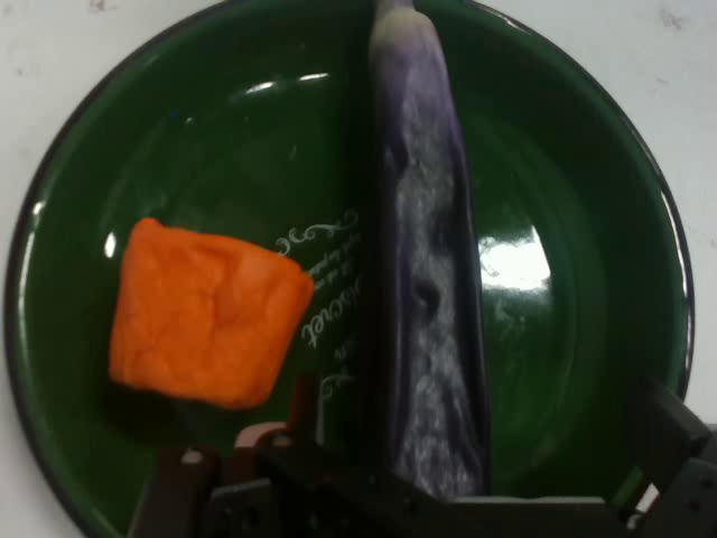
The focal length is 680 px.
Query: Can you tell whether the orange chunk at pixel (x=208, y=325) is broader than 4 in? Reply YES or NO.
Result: NO
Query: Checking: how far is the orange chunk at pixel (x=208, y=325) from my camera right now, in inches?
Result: 7.5
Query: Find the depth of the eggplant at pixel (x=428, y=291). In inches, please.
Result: 8.1
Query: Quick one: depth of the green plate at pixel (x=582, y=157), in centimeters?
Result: 25.4
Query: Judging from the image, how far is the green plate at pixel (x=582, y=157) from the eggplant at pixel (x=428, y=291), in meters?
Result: 0.092
